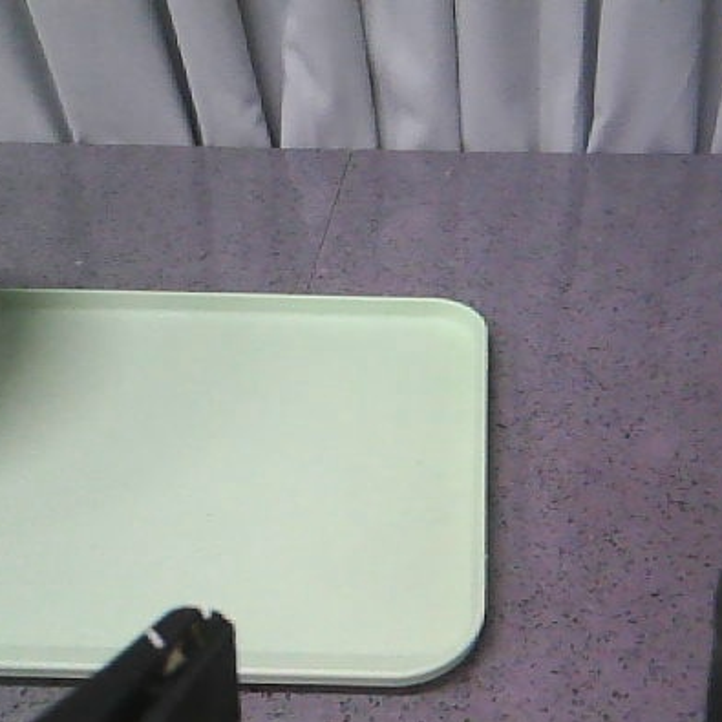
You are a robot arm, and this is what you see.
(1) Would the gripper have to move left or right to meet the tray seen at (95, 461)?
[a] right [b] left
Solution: [b]
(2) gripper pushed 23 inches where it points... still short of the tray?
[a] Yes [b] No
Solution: [b]
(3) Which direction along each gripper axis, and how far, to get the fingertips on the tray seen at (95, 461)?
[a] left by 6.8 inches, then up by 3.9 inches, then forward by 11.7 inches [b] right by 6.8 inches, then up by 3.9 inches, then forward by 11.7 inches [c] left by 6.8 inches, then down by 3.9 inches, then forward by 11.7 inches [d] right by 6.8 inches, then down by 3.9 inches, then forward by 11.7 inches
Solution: [c]
